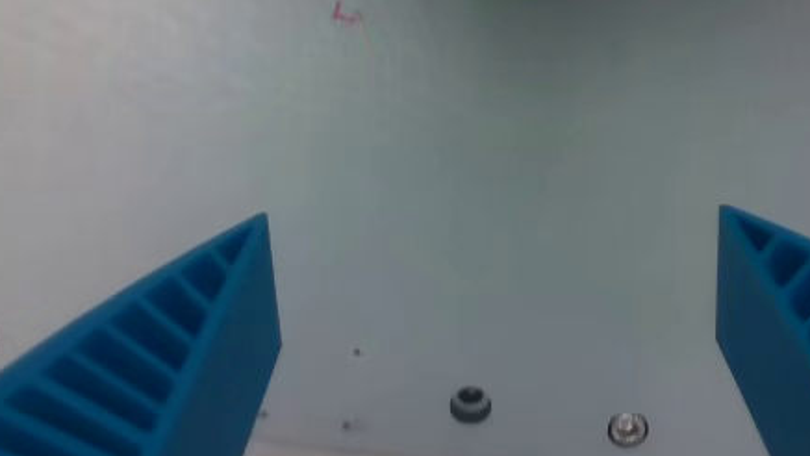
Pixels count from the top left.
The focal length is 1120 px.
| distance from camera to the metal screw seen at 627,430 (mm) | 501 |
